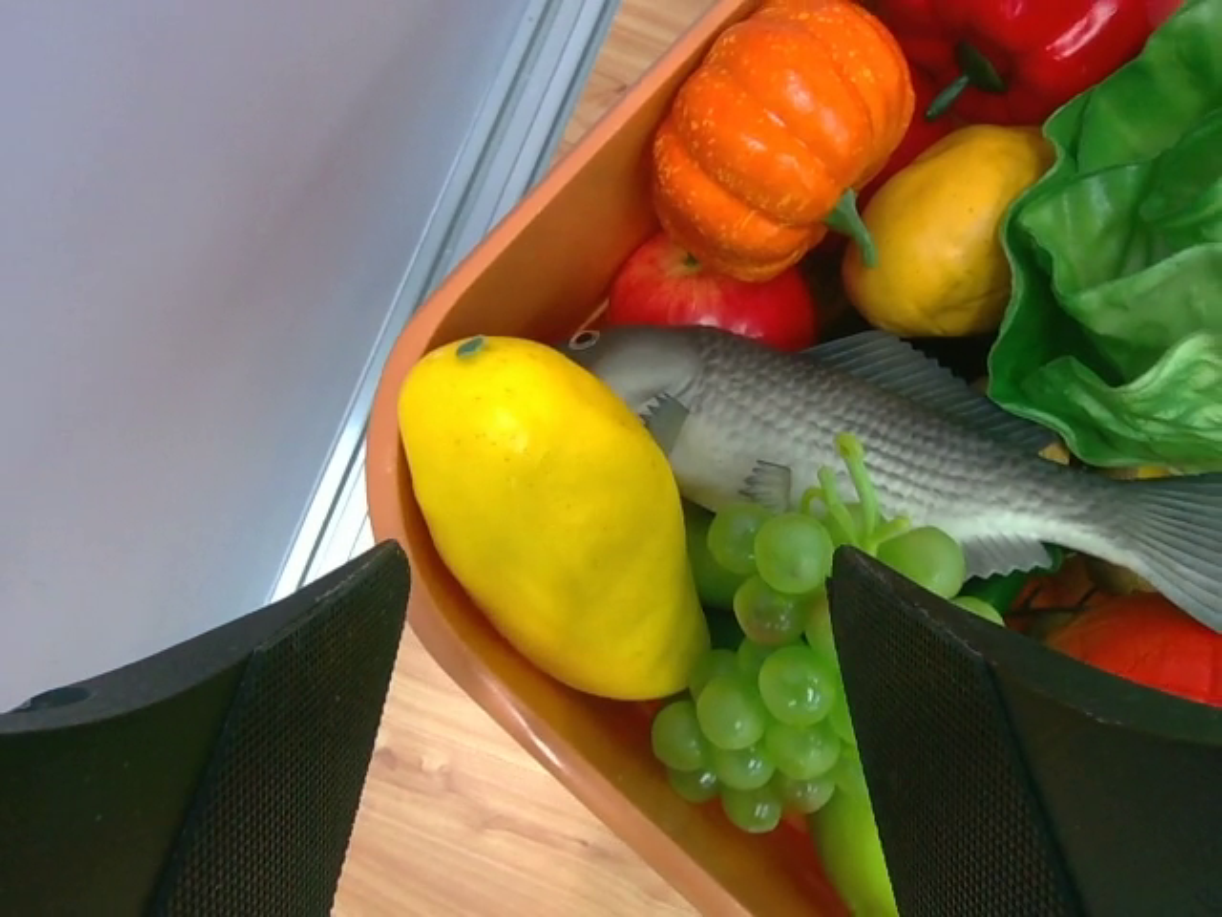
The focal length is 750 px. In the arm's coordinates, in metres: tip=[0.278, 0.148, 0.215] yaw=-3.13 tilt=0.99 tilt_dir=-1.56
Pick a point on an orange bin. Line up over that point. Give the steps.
Orange bin: at (541, 272)
Spot straight below the gripper: (619, 566)
Offset right in the image: about -0.024 m
Offset up in the image: about 0.084 m
Image right, in the arm's axes = (cos(yaw), sin(yaw)) = (cos(-3.13), sin(-3.13)) = (-1.000, -0.012)
Image up, in the arm's axes = (-sin(yaw), cos(yaw)) = (0.012, -1.000)
Move = offset right * image right + offset up * image up = -0.024 * (-1.000, -0.012) + 0.084 * (0.012, -1.000) = (0.025, -0.084) m
New position = tip + move = (0.278, 0.148) + (0.025, -0.084) = (0.303, 0.064) m
Length of the move = sqrt(0.025^2 + (-0.084)^2) = 0.088 m
Lined up before the move (within 0.02 m)? 0.088 >= 0.02, so no
